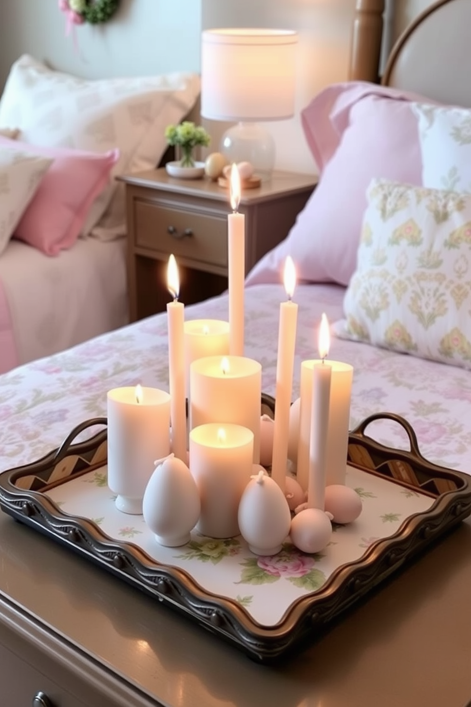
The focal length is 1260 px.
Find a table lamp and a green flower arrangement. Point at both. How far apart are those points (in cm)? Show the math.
Table lamp: pixel (248, 89), depth ≈ 356.3 cm
Green flower arrangement: pixel (187, 140), depth ≈ 383.9 cm
Offset across the image ≈ 20.6 cm
Depth offset = 383.9 − 356.3 = 27.6 cm
Total distance = √(offset across the image² + depth offset²) = √(20.6² + 27.6²) = 34.4 cm
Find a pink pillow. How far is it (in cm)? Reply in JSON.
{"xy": [346, 175], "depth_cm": 322.1}
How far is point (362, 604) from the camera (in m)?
1.918
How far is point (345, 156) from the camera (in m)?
3.252
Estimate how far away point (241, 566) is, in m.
1.917
